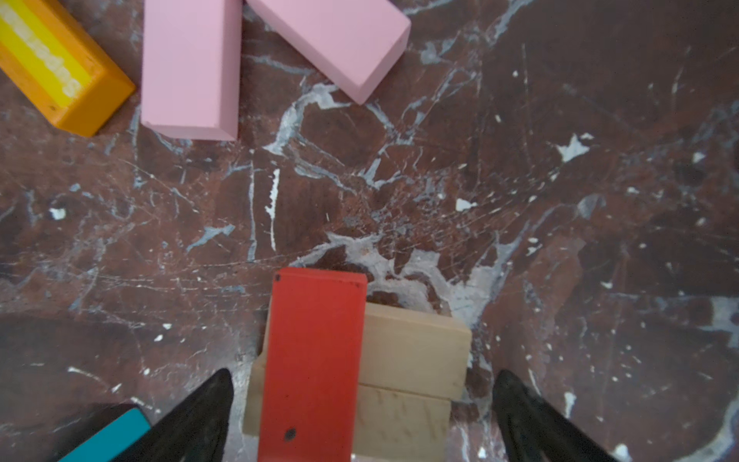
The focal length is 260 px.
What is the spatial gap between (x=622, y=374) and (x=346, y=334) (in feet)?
0.40

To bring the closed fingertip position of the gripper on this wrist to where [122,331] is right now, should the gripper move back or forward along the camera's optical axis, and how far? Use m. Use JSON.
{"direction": "forward", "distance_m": 0.017}

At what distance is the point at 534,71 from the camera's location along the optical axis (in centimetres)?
10.8

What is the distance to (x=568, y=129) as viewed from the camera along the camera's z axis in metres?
0.11

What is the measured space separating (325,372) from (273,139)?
8.6 centimetres

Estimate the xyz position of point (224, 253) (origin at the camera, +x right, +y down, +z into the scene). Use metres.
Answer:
(-0.058, 0.008, 0.111)

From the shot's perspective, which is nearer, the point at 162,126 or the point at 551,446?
the point at 551,446

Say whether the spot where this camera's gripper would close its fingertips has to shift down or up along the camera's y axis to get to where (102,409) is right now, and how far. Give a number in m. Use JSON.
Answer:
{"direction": "down", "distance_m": 0.021}

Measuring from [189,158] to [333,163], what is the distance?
0.199 ft

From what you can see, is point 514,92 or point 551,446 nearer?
point 551,446

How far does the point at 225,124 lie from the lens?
0.326ft

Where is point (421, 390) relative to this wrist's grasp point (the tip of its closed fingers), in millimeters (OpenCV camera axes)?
(23, 4, 2)

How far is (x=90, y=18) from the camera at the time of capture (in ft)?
0.36

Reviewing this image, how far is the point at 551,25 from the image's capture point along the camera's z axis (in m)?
0.11

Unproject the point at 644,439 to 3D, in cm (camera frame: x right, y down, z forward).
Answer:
(12.0, 8.2, 11.0)

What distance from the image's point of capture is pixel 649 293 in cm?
10.9

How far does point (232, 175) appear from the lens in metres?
0.11

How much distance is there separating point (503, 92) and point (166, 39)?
13.1 cm

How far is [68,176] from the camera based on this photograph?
0.11 metres

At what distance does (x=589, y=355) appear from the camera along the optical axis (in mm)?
110

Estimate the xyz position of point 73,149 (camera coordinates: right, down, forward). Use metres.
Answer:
(-0.122, -0.033, 0.111)

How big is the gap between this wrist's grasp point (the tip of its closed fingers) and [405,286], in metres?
0.04

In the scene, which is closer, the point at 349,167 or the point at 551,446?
the point at 551,446

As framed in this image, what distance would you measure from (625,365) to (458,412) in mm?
72

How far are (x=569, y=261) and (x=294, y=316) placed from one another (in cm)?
11.2
